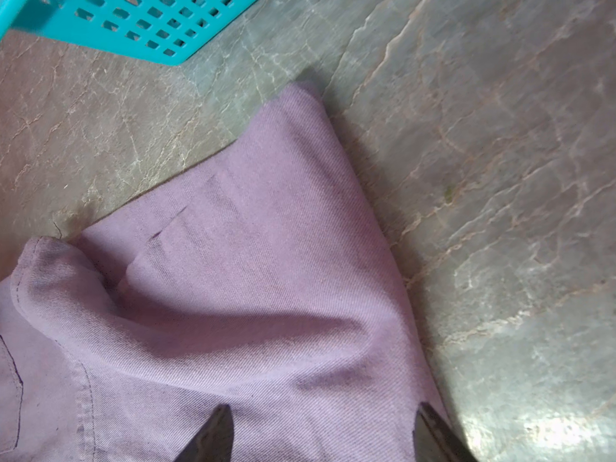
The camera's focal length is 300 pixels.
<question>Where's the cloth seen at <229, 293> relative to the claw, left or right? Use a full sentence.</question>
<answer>From the hand's current position, the cloth seen at <229, 293> is to the left.</answer>
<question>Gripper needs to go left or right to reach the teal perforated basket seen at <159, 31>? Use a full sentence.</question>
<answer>In the photo, the teal perforated basket seen at <159, 31> is found to the left of the gripper.</answer>
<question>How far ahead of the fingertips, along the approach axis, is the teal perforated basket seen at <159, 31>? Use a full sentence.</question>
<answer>The forward distance from the fingertips along the gripper's pointing direction to the teal perforated basket seen at <159, 31> is 159 mm.</answer>
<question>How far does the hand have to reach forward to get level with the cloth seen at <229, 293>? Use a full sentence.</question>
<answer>Looking down the gripper's axis, the fingertips are behind the cloth seen at <229, 293> by 97 mm.</answer>
